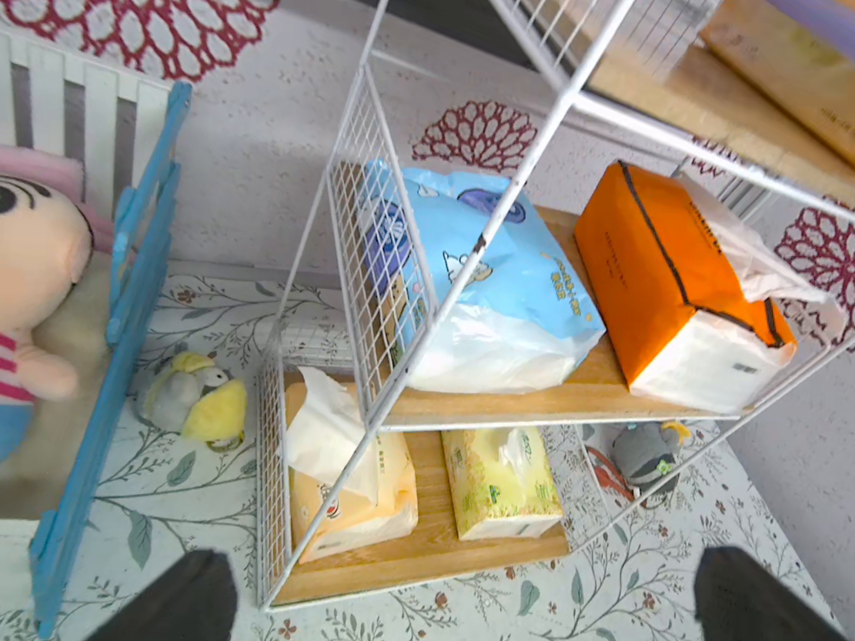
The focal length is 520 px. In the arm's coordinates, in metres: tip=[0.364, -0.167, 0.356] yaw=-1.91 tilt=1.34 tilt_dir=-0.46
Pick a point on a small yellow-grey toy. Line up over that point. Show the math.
Small yellow-grey toy: at (193, 400)
Spot straight below the gripper: below the image
Error right in the image ≈ -0.093 m
Error up in the image ≈ 0.208 m
Image right, in the arm's axes = (cos(yaw), sin(yaw)) = (cos(-1.91), sin(-1.91)) = (-0.333, -0.943)
Image up, in the arm's axes = (-sin(yaw), cos(yaw)) = (0.943, -0.333)
Move = error right * image right + error up * image up = -0.093 * (-0.333, -0.943) + 0.208 * (0.943, -0.333) = (0.227, 0.018) m
New position = tip + move = (0.364, -0.167) + (0.227, 0.018) = (0.591, -0.149) m
Length of the move = sqrt(0.227^2 + 0.018^2) = 0.228 m
Lined up before the move (within 0.02 m)? 0.228 >= 0.02, so no
